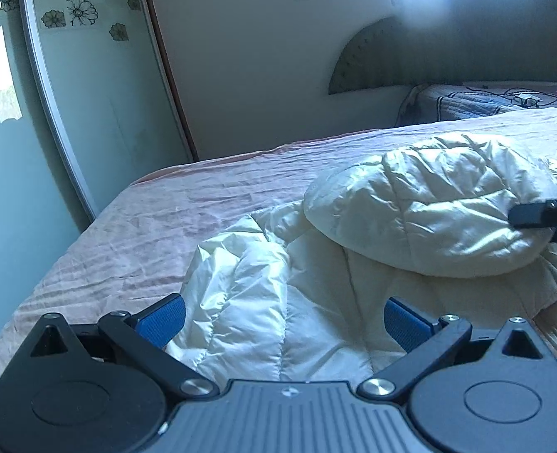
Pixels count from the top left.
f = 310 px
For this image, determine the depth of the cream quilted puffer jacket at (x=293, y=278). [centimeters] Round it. 22 cm
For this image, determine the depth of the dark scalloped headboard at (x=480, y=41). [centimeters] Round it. 102 cm
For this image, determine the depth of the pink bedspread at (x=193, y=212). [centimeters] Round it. 46 cm
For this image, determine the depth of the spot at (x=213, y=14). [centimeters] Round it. 118 cm
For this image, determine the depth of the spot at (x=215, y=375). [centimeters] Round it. 17 cm
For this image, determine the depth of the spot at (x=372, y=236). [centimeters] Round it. 20 cm
